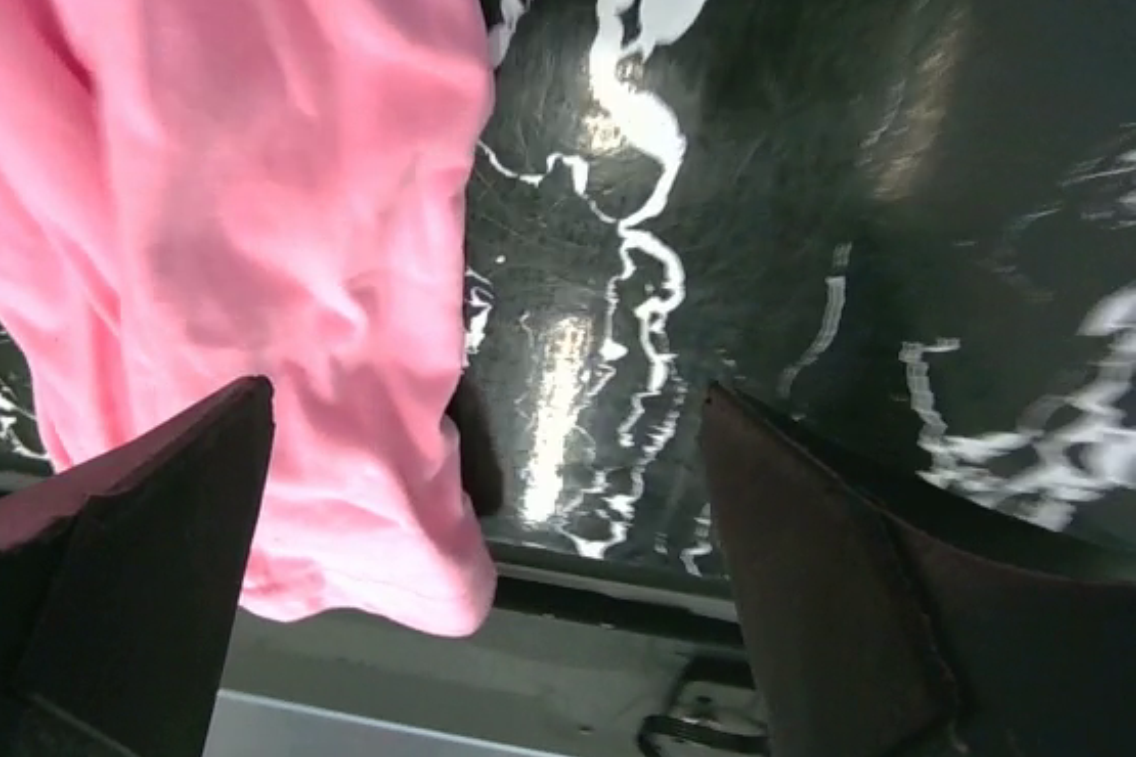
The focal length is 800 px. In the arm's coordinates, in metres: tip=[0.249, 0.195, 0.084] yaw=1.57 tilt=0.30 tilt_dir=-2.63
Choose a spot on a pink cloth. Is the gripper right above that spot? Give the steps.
Pink cloth: pixel (179, 21)
Spot straight below the gripper: (523, 216)
Gap right in the picture ≈ -0.065 m
Gap up in the picture ≈ 0.057 m
Picture right, in the arm's axes = (cos(yaw), sin(yaw)) = (cos(1.57), sin(1.57)) = (0.001, 1.000)
Picture up, in the arm's axes = (-sin(yaw), cos(yaw)) = (-1.000, 0.001)
Move = gap right · picture right + gap up · picture up = -0.065 · (0.001, 1.000) + 0.057 · (-1.000, 0.001) = (-0.057, -0.065) m
Target = tip + move = (0.249, 0.195) + (-0.057, -0.065) = (0.192, 0.130) m
Distance to move = √((-0.057)² + (-0.065)²) = 0.086 m
Lined up (within 0.02 m)? 0.086 ≥ 0.02, so no
